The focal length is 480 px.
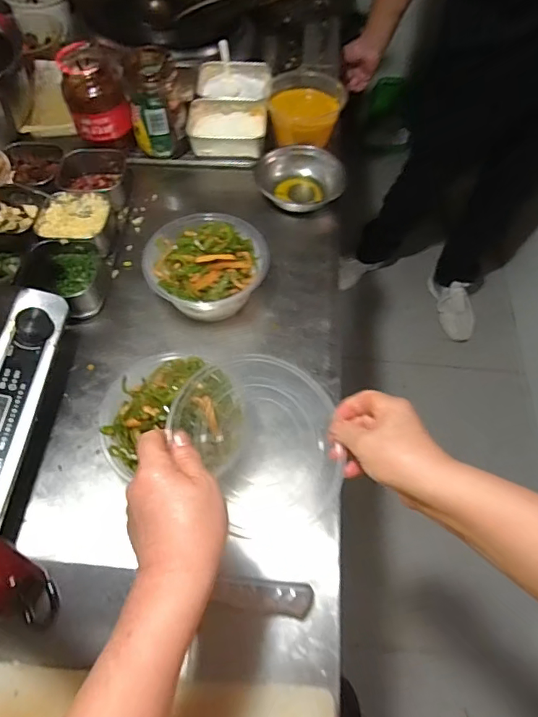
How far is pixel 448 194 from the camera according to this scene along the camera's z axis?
4.681 feet

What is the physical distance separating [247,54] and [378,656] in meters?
1.46

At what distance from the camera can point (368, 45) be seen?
1.15 metres

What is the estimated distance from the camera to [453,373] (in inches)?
62.19

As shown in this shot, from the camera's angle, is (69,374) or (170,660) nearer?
(170,660)

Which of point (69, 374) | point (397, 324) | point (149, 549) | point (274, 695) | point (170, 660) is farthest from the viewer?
point (397, 324)

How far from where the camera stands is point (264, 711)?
0.44 metres

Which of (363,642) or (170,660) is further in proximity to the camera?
(363,642)

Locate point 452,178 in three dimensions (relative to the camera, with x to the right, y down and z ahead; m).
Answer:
(0.521, -0.511, 1.368)

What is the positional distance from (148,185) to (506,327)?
1297 millimetres

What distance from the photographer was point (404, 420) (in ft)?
1.31

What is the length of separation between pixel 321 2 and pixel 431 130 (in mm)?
421

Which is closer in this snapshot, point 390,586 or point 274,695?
point 274,695

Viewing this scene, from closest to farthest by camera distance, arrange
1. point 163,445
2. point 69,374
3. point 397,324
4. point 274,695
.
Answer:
point 163,445
point 274,695
point 69,374
point 397,324

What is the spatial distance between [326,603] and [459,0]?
1.21m

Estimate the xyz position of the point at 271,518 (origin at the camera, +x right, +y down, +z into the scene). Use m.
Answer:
(0.002, 0.178, 0.535)

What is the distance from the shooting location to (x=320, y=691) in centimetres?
43.7

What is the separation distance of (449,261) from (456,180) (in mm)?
319

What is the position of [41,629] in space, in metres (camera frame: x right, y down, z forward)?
(-0.219, 0.262, 0.465)

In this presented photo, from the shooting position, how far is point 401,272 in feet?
5.58

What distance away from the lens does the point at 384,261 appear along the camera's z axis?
5.539 feet

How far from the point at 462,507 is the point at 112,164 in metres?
0.76

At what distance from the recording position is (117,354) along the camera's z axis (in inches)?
25.54
